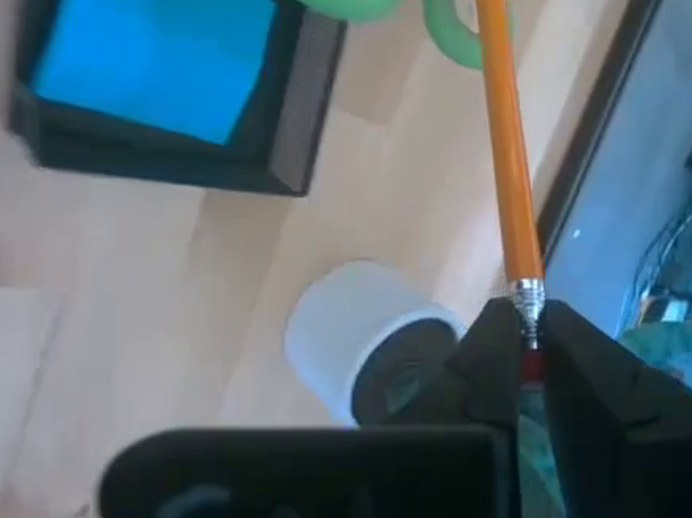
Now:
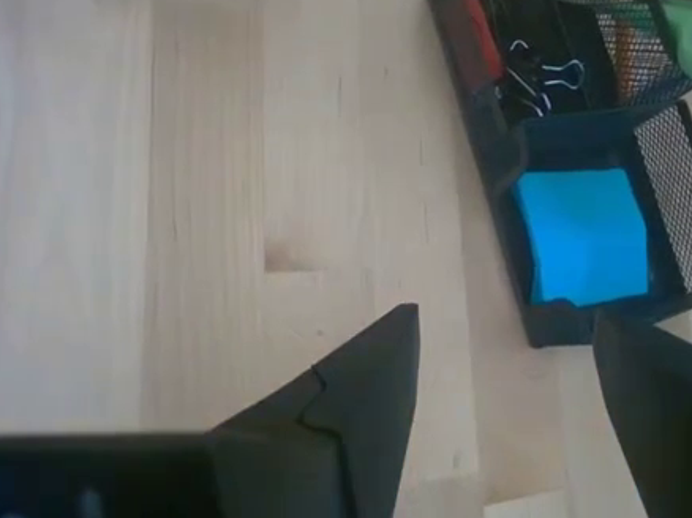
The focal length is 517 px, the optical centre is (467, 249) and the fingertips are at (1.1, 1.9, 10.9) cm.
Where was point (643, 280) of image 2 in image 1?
[227, 133]
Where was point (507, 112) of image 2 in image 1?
out of view
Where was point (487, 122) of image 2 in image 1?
out of view
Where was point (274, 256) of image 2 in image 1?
out of view
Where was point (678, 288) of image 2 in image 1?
[263, 162]
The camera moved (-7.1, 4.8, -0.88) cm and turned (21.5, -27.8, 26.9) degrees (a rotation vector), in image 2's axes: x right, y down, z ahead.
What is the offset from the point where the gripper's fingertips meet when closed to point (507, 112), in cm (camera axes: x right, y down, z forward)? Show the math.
Match in image 1: out of view, so can't triangulate
Depth ~ 25.4 cm
Right of the camera = (x - centre x) * depth / focal length = (507 - 467) * 25.4 / 517 = 2.0 cm
Down from the camera = (y - centre y) * depth / focal length = (112 - 249) * 25.4 / 517 = -6.7 cm
From the fingertips = (right, down, depth) - fingertips = (2.0, -6.7, 25.4) - (1.1, 1.9, 10.9) = (0.9, -8.6, 14.5) cm
Between the fingers? no
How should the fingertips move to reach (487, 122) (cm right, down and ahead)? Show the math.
Match in image 1: out of view, so can't triangulate
Depth ~ 26.2 cm
Right of the camera = (x - centre x) * depth / focal length = (487 - 467) * 26.2 / 517 = 1.0 cm
Down from the camera = (y - centre y) * depth / focal length = (122 - 249) * 26.2 / 517 = -6.4 cm
From the fingertips = (right, down, depth) - fingertips = (1.0, -6.4, 26.2) - (1.1, 1.9, 10.9) = (-0.1, -8.3, 15.3) cm
Between the fingers? no
